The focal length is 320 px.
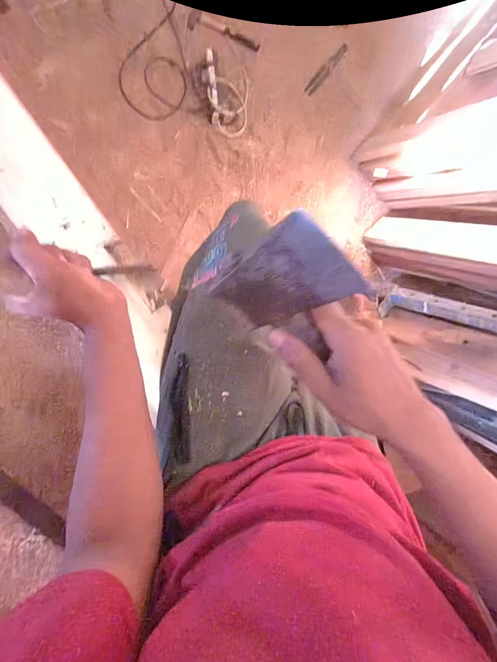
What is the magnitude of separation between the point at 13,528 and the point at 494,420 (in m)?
1.166

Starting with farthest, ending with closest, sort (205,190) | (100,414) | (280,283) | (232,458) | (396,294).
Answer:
(205,190), (396,294), (232,458), (100,414), (280,283)

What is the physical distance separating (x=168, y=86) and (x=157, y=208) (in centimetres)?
46.5

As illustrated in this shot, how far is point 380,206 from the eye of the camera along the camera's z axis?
1.294 m

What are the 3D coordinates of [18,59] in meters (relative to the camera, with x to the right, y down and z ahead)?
(-0.813, -0.962, 1.128)

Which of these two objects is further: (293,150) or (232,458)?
(293,150)

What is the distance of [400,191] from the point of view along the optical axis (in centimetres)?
123.3

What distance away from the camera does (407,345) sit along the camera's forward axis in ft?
3.739

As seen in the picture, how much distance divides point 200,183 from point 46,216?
2.801ft

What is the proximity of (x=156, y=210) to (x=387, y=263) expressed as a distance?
92.5 cm

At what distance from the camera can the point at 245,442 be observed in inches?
14.95

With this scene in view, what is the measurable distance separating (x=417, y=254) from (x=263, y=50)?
3.280 ft

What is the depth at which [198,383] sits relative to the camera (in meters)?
0.388

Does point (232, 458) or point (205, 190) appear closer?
point (232, 458)

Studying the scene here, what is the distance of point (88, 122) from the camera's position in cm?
119.2

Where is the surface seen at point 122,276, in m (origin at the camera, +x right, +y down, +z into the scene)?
(-0.192, -0.083, 0.485)

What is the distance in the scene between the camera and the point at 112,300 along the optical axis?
0.336 metres

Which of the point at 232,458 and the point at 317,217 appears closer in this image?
the point at 232,458

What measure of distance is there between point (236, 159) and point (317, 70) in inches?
19.58

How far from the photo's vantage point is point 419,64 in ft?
4.792

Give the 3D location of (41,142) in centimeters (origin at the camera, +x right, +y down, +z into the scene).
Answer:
(-29.7, -27.1, 45.9)

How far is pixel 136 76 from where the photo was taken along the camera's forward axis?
1.187 m

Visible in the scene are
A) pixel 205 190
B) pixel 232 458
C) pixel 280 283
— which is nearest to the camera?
pixel 280 283
